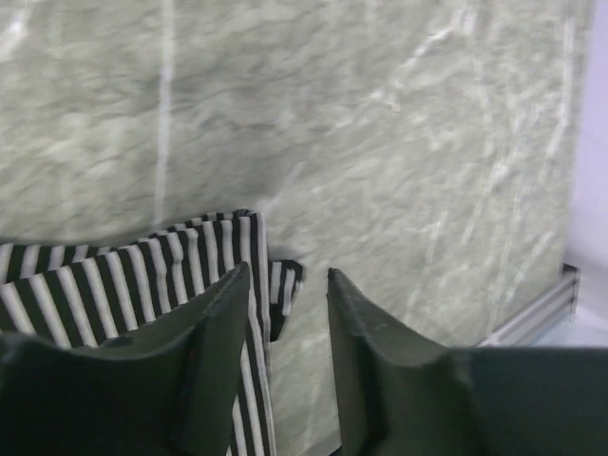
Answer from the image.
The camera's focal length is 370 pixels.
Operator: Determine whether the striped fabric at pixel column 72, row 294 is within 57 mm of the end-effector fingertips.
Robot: no
